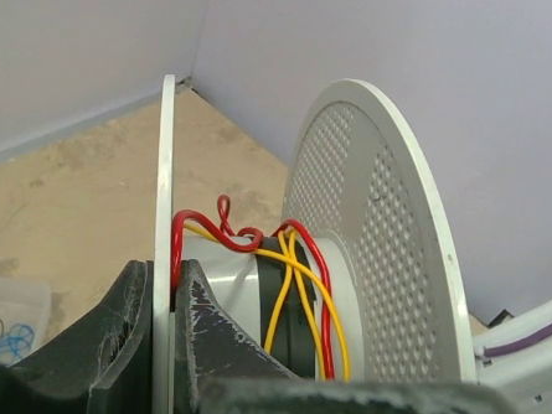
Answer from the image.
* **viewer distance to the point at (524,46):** 0.713m
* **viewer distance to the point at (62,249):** 0.737m
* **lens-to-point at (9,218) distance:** 0.745m
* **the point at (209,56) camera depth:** 1.069m
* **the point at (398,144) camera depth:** 0.152m
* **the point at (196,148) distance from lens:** 0.971m
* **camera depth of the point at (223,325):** 0.095m
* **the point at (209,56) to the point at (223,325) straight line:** 1.036m
